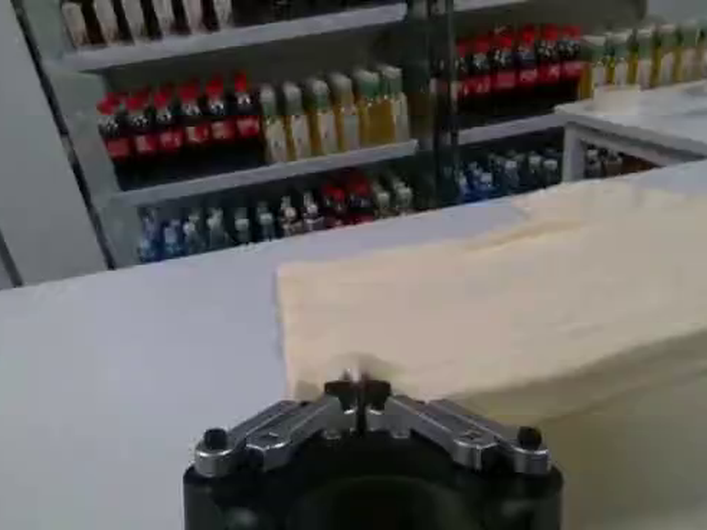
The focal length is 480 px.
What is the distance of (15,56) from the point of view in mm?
1644

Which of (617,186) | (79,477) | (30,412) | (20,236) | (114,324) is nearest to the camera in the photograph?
(79,477)

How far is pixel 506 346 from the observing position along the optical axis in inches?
15.44

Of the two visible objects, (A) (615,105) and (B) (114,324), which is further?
(A) (615,105)

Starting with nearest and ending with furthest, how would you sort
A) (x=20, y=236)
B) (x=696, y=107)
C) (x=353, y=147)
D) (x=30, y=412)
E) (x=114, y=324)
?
(x=30, y=412) < (x=114, y=324) < (x=696, y=107) < (x=353, y=147) < (x=20, y=236)

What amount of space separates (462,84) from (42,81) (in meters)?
1.095

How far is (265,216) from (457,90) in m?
0.664

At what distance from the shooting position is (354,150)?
54.28 inches

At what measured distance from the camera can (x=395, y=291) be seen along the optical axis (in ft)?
1.618

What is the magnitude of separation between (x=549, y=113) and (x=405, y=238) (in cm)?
105.8

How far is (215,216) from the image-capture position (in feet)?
4.599

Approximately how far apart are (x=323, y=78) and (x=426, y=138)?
0.360 metres

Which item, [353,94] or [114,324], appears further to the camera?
[353,94]

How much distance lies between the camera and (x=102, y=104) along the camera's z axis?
122.7cm

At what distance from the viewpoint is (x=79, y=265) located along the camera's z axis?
1.965 meters

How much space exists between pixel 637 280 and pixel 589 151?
49.05 inches

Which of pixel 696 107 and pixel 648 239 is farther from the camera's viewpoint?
pixel 696 107

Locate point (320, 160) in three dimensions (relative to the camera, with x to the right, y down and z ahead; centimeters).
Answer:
(-9.6, -29.6, 135.1)

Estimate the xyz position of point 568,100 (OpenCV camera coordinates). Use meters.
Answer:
(0.658, -0.507, 1.498)

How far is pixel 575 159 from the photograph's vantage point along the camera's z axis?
4.270ft

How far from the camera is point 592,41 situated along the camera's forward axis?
1.443 metres

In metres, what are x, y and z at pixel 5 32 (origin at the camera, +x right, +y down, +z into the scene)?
(-1.233, -0.823, 1.613)

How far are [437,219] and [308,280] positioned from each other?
0.220 meters
